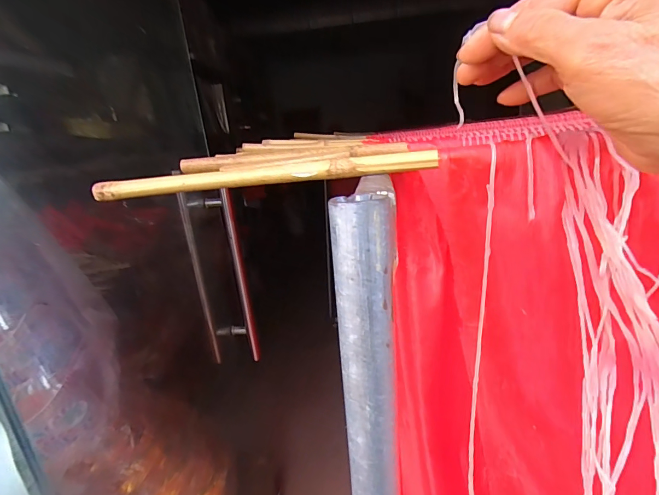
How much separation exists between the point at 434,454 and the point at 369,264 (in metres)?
0.342

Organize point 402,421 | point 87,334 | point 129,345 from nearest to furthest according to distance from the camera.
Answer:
point 402,421
point 87,334
point 129,345

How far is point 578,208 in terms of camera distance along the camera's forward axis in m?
0.225

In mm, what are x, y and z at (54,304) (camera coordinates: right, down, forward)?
(-390, 81, 525)

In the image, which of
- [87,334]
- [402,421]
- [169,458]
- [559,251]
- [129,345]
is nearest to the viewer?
[559,251]

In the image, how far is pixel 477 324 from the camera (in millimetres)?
257

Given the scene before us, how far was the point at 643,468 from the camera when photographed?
10.59 inches

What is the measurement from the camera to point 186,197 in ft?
3.385

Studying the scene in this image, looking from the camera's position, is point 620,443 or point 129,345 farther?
point 129,345

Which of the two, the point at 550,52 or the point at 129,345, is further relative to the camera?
the point at 129,345

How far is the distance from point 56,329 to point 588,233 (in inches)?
26.47

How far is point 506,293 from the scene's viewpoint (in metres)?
0.247

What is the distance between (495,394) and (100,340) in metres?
0.582

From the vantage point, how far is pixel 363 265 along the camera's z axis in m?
0.152

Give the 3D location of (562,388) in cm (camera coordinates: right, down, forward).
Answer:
(16.7, 10.1, 26.4)

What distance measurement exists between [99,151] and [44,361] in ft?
1.730

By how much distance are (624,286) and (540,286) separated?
51mm

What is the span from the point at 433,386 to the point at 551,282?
0.634 feet

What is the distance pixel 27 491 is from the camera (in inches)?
21.08

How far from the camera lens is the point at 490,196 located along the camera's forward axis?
0.743ft

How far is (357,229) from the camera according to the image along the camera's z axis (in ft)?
0.484

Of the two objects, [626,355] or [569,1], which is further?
[626,355]

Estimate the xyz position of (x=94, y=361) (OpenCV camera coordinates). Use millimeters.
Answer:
(-356, 173, 559)
